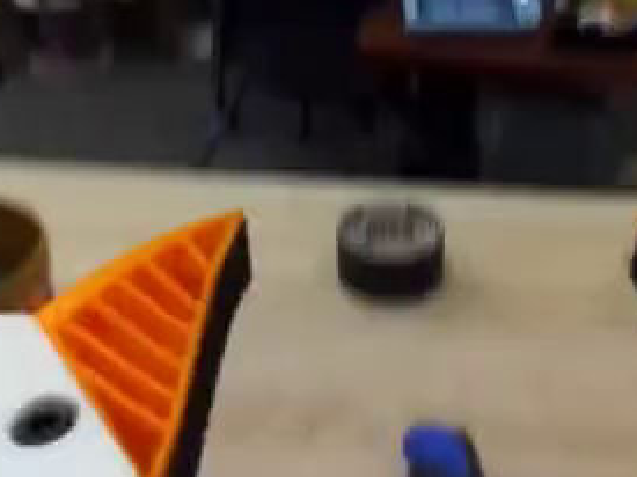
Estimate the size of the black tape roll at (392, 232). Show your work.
Real size ≈ 8.0 cm
Opposite edges: (339, 252), (443, 252)
Size in the image = 443 − 339 = 104 px
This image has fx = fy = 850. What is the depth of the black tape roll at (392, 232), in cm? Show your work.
Distance = focal length × real size ÷ size in the image = 850 × 8.0 ÷ 104 = 65.4 cm
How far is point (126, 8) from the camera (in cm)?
344.7
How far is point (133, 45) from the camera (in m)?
3.453
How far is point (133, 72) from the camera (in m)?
3.242
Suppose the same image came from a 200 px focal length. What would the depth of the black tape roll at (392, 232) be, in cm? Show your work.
Distance = focal length × real size ÷ size in the image = 200 × 8.0 ÷ 104 = 15.4 cm
